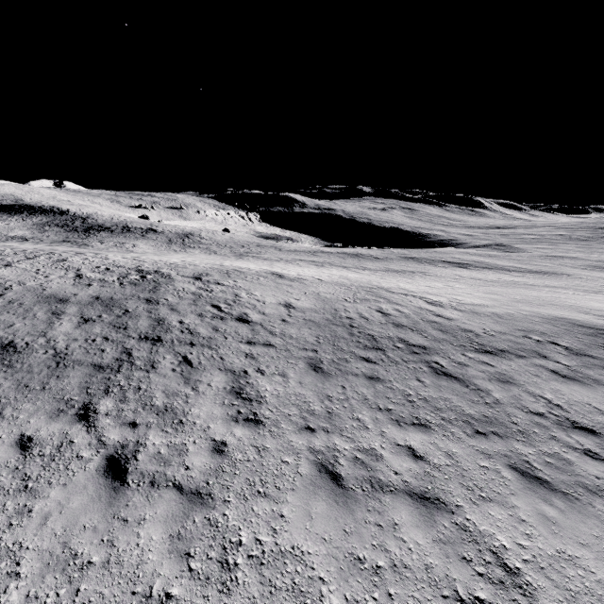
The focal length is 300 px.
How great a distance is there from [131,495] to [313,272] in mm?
26544

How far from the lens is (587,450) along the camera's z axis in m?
6.85

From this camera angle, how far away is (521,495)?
18.5 feet

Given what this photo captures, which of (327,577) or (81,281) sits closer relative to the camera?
(327,577)

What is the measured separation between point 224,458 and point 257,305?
9.77m

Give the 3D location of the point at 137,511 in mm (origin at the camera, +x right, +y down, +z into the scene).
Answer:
(-2735, 3487, 5016)

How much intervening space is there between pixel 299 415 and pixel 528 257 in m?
72.4

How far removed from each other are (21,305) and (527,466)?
18960 mm

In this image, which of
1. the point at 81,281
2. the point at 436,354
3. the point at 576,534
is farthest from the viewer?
the point at 81,281

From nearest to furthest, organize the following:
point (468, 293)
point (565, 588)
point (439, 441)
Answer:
point (565, 588) → point (439, 441) → point (468, 293)

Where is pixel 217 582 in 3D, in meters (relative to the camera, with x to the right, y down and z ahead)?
(-1.15, 3.82, 4.11)

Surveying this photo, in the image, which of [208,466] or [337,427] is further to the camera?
[337,427]

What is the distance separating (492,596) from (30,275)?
23945 mm

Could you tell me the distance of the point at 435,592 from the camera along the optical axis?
411 centimetres

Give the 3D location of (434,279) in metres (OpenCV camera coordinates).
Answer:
(14.49, -2.42, 33.00)

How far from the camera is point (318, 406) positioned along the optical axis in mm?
7984

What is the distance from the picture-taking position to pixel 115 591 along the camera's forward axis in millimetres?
3969

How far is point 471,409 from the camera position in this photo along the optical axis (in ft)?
26.7

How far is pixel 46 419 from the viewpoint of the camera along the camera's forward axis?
7.06 meters

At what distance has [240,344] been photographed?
11117 millimetres

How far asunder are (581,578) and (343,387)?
18.1 ft

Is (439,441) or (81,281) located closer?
(439,441)

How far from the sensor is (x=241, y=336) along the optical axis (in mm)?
11812
